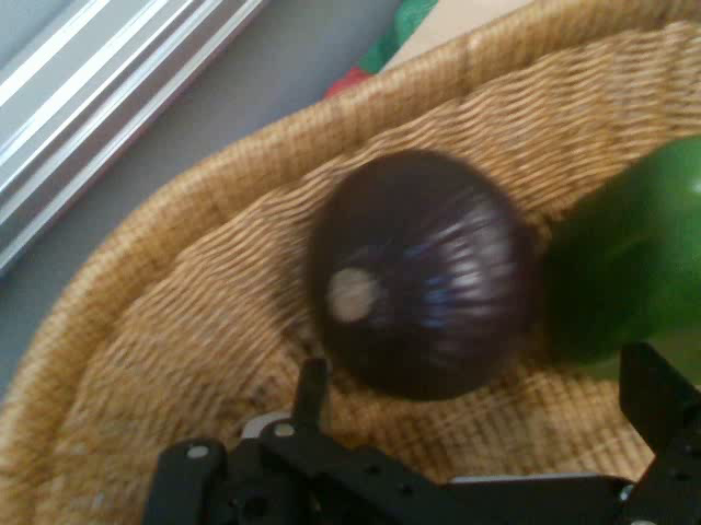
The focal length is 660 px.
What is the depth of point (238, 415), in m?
0.245
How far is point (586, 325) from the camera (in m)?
0.220
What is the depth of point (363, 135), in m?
0.219
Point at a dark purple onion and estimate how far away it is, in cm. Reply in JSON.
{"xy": [422, 269], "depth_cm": 18.2}
